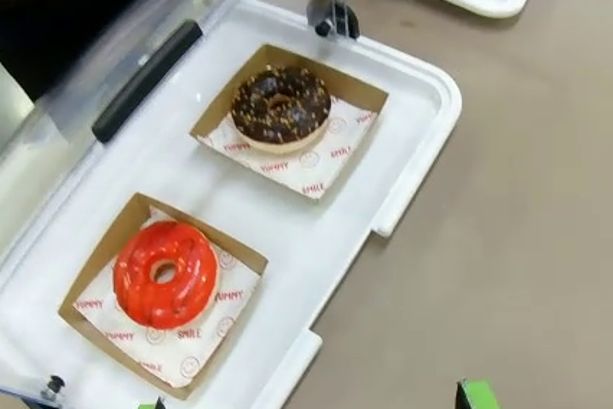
If a sheet were pulled sideways across the picture so it covered the red-glazed donut at <167, 245> before the chocolate donut at <279, 108>, which side would it come from, left or right? left
If a box is put right beside the chocolate donut at <279, 108> on its left-hand side in the picture, is it horizontally closer to the red-glazed donut at <167, 245> than the chocolate donut at <279, 108> is? yes
